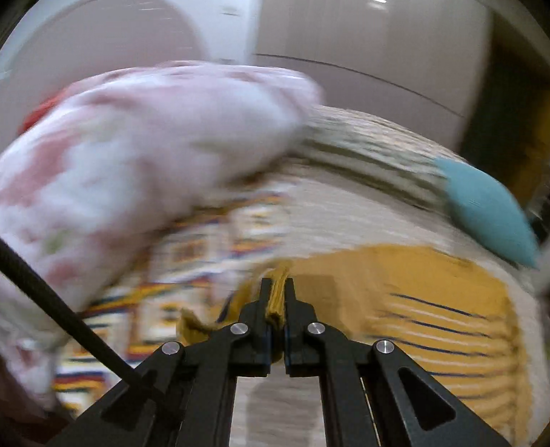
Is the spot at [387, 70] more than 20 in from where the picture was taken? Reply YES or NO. YES
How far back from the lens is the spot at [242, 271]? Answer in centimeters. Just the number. 33.0
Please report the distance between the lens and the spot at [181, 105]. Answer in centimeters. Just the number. 26.2
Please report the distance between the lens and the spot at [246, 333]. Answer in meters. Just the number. 0.075
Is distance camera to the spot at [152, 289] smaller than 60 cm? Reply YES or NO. YES
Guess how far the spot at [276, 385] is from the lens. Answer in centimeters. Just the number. 21.3
